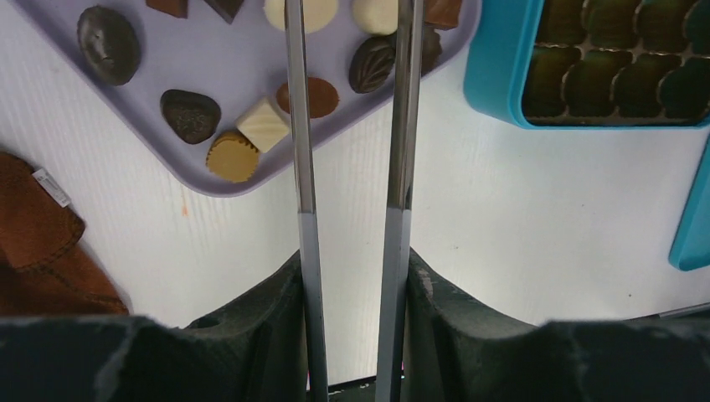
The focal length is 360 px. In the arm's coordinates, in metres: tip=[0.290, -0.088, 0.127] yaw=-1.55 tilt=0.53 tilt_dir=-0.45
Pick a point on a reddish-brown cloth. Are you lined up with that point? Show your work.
Reddish-brown cloth: at (55, 284)
Spot straight below the gripper: (314, 164)
Gap right in the picture ≈ -0.172 m
Gap up in the picture ≈ -0.063 m
Picture right, in the arm's axes = (cos(yaw), sin(yaw)) = (cos(-1.55), sin(-1.55)) = (0.021, -1.000)
Picture up, in the arm's axes = (-sin(yaw), cos(yaw)) = (1.000, 0.021)
Move = gap right * picture right + gap up * picture up = -0.172 * (0.021, -1.000) + (-0.063) * (1.000, 0.021) = (-0.067, 0.171) m
Goal = tip + move = (0.290, -0.088) + (-0.067, 0.171) = (0.223, 0.083) m
Distance to move = sqrt((-0.067)^2 + 0.171^2) = 0.184 m
Lined up (within 0.02 m)? 0.184 >= 0.02, so no
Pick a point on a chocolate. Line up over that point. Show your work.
Chocolate: at (107, 38)
Spot straight below the gripper: (314, 164)
Gap right in the picture ≈ -0.100 m
Gap up in the picture ≈ 0.081 m
Picture right, in the arm's axes = (cos(yaw), sin(yaw)) = (cos(-1.55), sin(-1.55)) = (0.021, -1.000)
Picture up, in the arm's axes = (-sin(yaw), cos(yaw)) = (1.000, 0.021)
Move = gap right * picture right + gap up * picture up = -0.100 * (0.021, -1.000) + 0.081 * (1.000, 0.021) = (0.079, 0.102) m
Goal = tip + move = (0.290, -0.088) + (0.079, 0.102) = (0.369, 0.014) m
Distance to move = sqrt(0.079^2 + 0.102^2) = 0.129 m
Lined up before moving (within 0.02 m)? 0.129 >= 0.02, so no
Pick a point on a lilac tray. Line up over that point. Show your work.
Lilac tray: at (210, 58)
Spot straight below the gripper: (314, 164)
Gap right in the picture ≈ -0.057 m
Gap up in the picture ≈ 0.070 m
Picture right, in the arm's axes = (cos(yaw), sin(yaw)) = (cos(-1.55), sin(-1.55)) = (0.021, -1.000)
Picture up, in the arm's axes = (-sin(yaw), cos(yaw)) = (1.000, 0.021)
Move = gap right * picture right + gap up * picture up = -0.057 * (0.021, -1.000) + 0.070 * (1.000, 0.021) = (0.069, 0.058) m
Goal = tip + move = (0.290, -0.088) + (0.069, 0.058) = (0.359, -0.030) m
Distance to move = sqrt(0.069^2 + 0.058^2) = 0.090 m
Lined up before moving (within 0.02 m)? 0.090 >= 0.02, so no
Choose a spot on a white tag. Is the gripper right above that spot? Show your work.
White tag: at (40, 175)
Spot straight below the gripper: (314, 164)
Gap right in the picture ≈ -0.160 m
Gap up in the picture ≈ 0.009 m (measured in the arm's xy plane; from this camera angle, the point appears below the landing spot)
Picture right, in the arm's axes = (cos(yaw), sin(yaw)) = (cos(-1.55), sin(-1.55)) = (0.021, -1.000)
Picture up, in the arm's axes = (-sin(yaw), cos(yaw)) = (1.000, 0.021)
Move = gap right * picture right + gap up * picture up = -0.160 * (0.021, -1.000) + 0.009 * (1.000, 0.021) = (0.006, 0.160) m
Goal = tip + move = (0.290, -0.088) + (0.006, 0.160) = (0.296, 0.072) m
Distance to move = sqrt(0.006^2 + 0.160^2) = 0.160 m
Lined up (within 0.02 m)? 0.160 >= 0.02, so no
